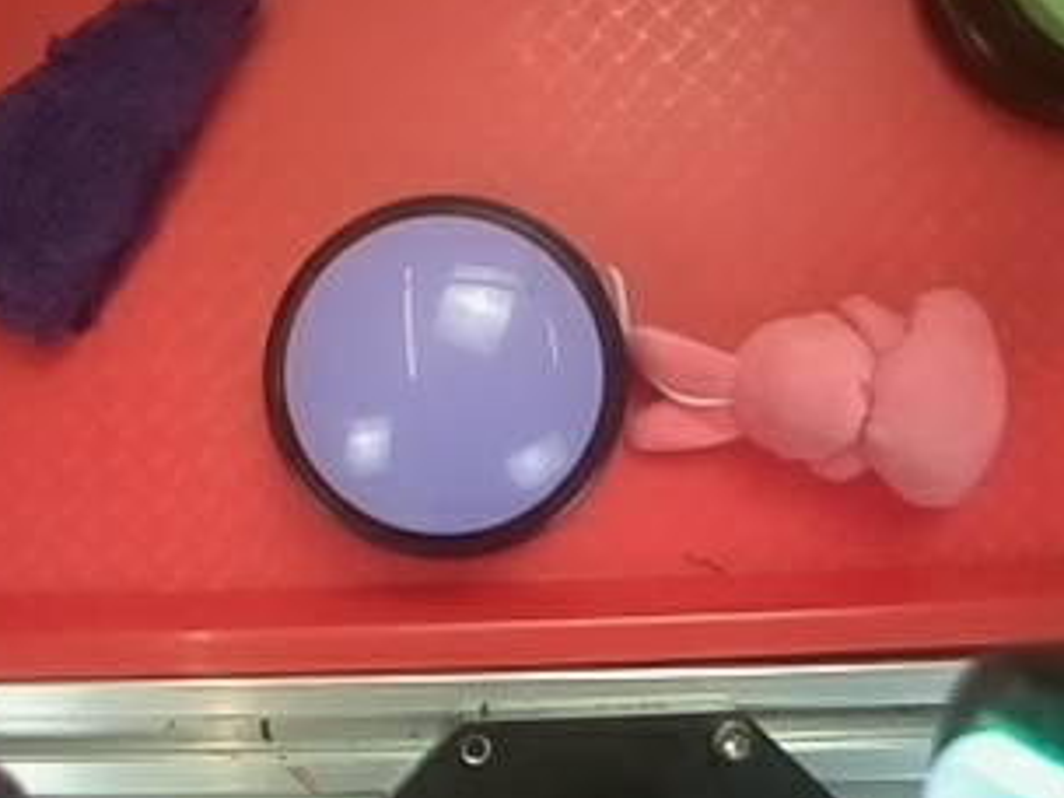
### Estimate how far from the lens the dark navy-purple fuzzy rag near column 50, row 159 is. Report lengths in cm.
approx. 27.8 cm

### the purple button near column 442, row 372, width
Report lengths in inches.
approx. 3.2 in

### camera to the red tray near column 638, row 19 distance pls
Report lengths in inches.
approx. 11.6 in

